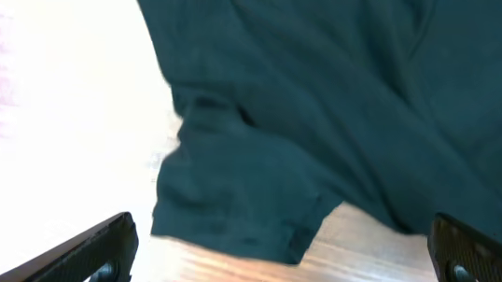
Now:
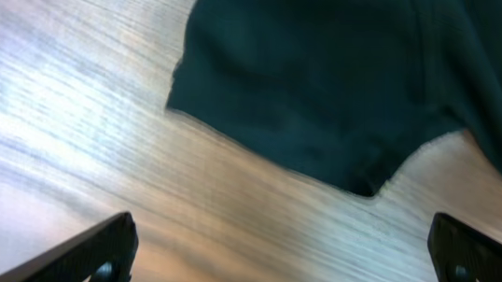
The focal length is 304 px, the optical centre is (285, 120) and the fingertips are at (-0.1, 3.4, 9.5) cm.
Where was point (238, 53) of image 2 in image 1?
[188, 194]
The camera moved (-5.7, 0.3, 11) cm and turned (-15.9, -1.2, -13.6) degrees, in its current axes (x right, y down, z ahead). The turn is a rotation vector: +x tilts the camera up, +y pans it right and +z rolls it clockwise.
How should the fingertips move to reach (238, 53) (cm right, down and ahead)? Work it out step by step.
In image 1: (188, 194)
Lens distortion: small
Without the rotation = (188, 194) rotated by (15.9, 1.2, 13.6) degrees = (192, 85)
Parallax in x = 192 - 238 = -46 px
Pixels from centre = 192 - 285 = -93 px
Depth = (focal length * move right - pixels from centre * move ahead) / parallax = (304 * (-5.7) - (-93) * 11) / (-46) = (-1732.8 - (-1023)) / (-46) = -709.8 / (-46) = 15.4 cm
Right of the camera = (x - centre x) * depth / focal length = (238 - 285) * 15.4 / 304 = -2.4 cm
Down from the camera = (y - centre y) * depth / focal length = (53 - 120) * 15.4 / 304 = -3.4 cm
From the fingertips = (right, down, depth) - fingertips = (-2.4, -3.4, 15.4) - (-0.1, 3.4, 9.5) = (-2.3, -6.8, 5.9) cm
Between the fingers? no
